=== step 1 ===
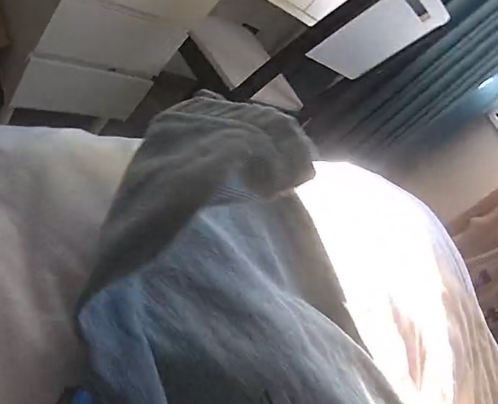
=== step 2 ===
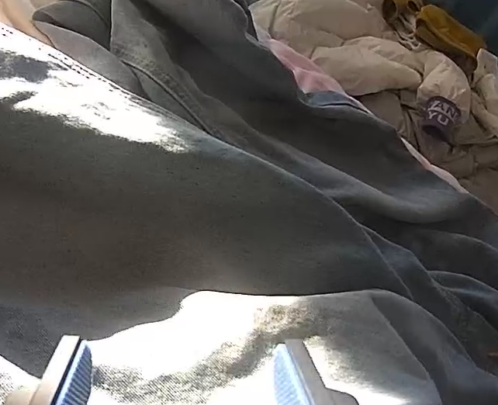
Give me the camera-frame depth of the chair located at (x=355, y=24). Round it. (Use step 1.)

95 cm

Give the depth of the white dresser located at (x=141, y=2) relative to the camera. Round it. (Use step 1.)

88 cm

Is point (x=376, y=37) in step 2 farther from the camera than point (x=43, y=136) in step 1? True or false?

true

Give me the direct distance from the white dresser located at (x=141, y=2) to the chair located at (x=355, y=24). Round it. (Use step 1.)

46 cm

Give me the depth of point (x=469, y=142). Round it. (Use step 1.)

149 cm

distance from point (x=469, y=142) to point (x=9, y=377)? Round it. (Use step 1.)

165 cm

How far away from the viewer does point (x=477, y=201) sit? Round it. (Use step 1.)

142 cm

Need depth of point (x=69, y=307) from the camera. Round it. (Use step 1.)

16 cm

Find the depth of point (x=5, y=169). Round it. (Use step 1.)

18 cm

